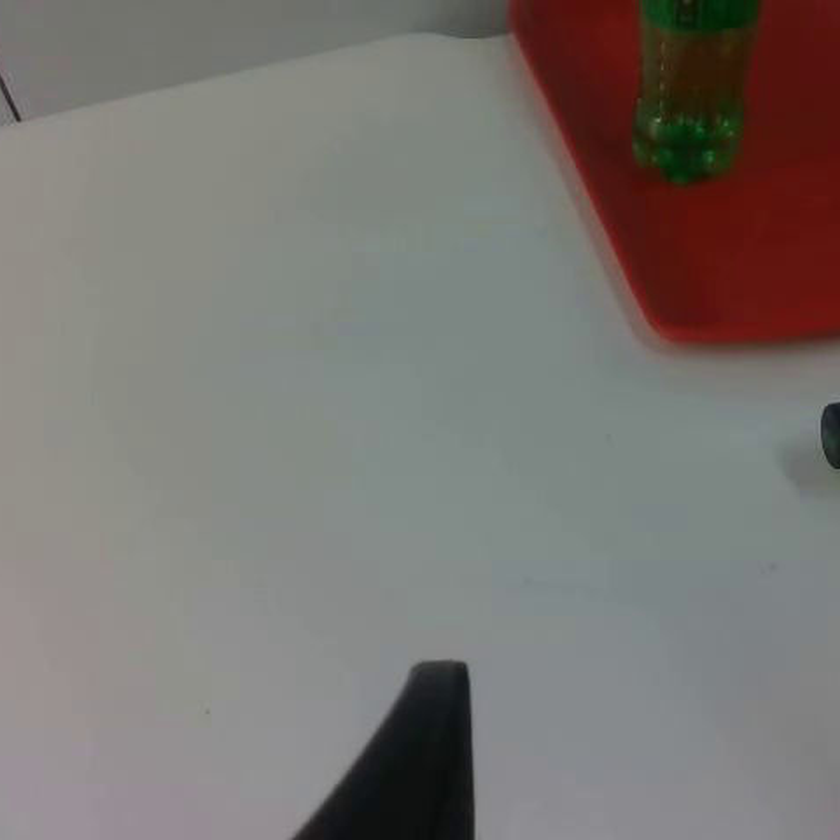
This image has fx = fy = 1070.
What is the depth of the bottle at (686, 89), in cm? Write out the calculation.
True span: about 5.5 cm
Edge pixels: (642, 87), (743, 93)
Span in the image = sqrt((743 - 642)^2 + (93 - 87)^2) = 101 px
Depth = focal length * true span / span in the image = 1070 * 5.5 / 101 = 58.3 cm
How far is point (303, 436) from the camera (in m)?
0.52
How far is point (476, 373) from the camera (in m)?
0.54
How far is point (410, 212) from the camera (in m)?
0.62
